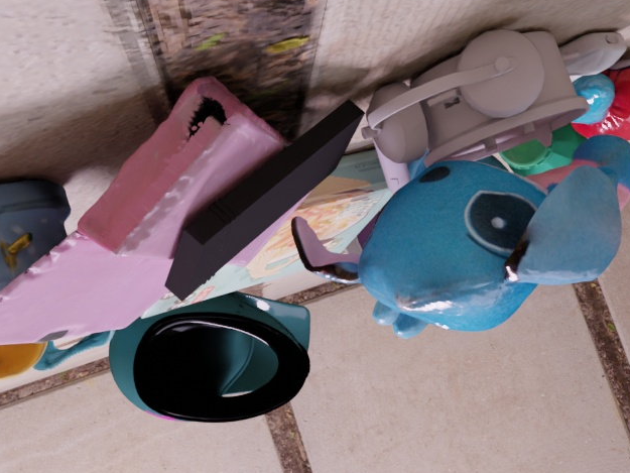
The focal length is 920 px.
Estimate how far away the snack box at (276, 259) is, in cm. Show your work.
Endpoints: (146, 316), (362, 151)
Actual size ≈ 22.0 cm
Size in pixels = √((362 - 146)² + (316 - 151)²) = 272 px
Distance = focal length × actual size / size in pixels = 920 × 22.0 / 272 = 74.4 cm
